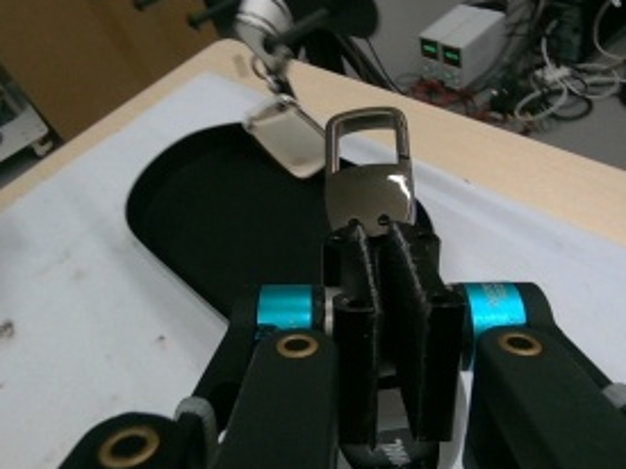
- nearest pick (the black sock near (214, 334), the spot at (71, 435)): can't see any black sock
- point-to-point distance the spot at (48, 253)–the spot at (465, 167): 39.1 centimetres
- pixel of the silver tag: (283, 135)
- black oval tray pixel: (210, 228)
